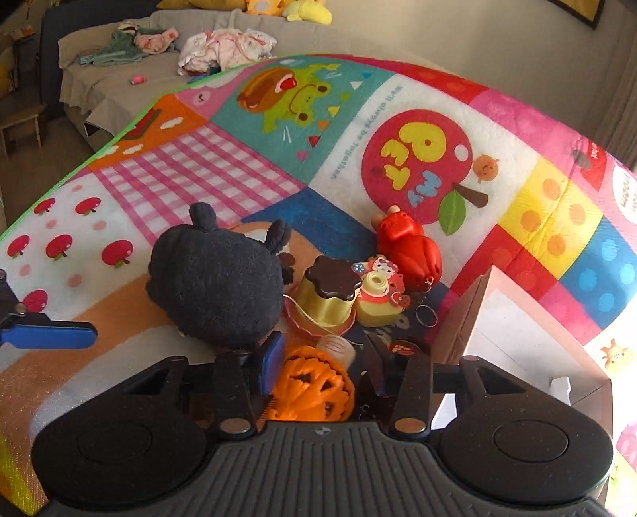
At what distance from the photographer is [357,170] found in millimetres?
323

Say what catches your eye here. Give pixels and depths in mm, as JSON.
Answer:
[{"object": "cardboard box", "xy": [518, 318], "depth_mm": 226}, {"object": "brown lid", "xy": [328, 294], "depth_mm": 188}, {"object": "orange pumpkin toy", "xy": [311, 383], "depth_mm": 125}, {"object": "sofa", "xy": [99, 84], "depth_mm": 716}, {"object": "small yellow toy", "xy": [378, 302], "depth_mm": 225}, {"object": "black plush toy", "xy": [217, 285], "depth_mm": 148}]

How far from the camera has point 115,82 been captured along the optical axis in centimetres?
72.4

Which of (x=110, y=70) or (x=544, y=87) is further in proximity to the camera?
(x=110, y=70)

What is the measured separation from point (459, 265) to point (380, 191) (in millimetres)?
120

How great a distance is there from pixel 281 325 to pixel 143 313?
0.334ft

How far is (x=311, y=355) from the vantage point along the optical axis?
0.447 feet

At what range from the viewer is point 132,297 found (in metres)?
0.187

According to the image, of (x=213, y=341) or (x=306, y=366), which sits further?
(x=213, y=341)

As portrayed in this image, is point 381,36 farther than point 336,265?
Yes

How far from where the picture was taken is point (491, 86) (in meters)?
0.778

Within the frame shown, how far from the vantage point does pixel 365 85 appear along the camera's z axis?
1.017 ft

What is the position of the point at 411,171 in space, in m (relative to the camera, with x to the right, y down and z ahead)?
(0.097, -0.105, 0.300)

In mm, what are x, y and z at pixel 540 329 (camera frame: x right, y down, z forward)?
(200, 57, 213)

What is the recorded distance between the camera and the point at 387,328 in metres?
0.236

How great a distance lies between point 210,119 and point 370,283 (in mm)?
344

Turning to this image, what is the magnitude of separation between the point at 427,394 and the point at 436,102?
32.2 cm

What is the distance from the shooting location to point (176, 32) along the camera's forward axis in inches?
43.01
